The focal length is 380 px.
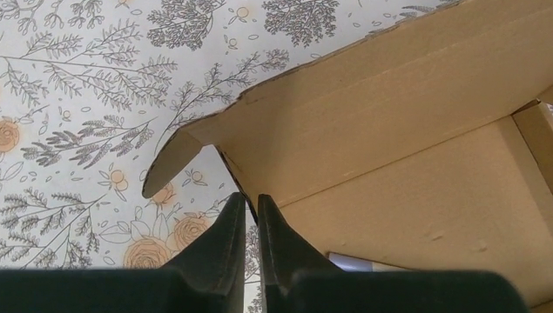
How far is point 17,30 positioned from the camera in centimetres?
30.3

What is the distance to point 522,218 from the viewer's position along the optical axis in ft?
0.895

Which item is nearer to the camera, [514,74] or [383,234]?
[514,74]

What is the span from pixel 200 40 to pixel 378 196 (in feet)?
0.601

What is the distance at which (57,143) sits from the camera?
0.292 metres

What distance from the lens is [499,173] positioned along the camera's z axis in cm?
27.6

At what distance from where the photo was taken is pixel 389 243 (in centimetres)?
27.4

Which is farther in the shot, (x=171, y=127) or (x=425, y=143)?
(x=171, y=127)

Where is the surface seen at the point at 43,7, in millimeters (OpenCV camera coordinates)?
(-197, -126, 304)

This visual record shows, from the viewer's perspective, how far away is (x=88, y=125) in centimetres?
29.3

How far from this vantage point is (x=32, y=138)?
0.294 metres

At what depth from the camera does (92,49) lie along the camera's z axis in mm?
299

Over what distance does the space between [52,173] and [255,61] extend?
0.607 feet

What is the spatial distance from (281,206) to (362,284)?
244mm

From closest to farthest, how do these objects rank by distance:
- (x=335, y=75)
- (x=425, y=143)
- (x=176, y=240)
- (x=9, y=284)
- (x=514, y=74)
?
1. (x=9, y=284)
2. (x=335, y=75)
3. (x=514, y=74)
4. (x=425, y=143)
5. (x=176, y=240)

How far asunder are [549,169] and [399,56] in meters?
0.211

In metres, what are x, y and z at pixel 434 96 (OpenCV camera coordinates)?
(0.074, -0.028, 0.178)

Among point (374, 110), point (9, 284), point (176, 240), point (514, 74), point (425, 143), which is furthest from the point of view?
point (176, 240)

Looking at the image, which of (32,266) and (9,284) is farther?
(32,266)

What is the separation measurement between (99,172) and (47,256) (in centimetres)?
7.8

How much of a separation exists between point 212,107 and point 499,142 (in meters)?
0.215

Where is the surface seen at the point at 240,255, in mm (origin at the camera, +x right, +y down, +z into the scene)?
(-8, 23, 86)

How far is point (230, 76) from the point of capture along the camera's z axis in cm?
29.2
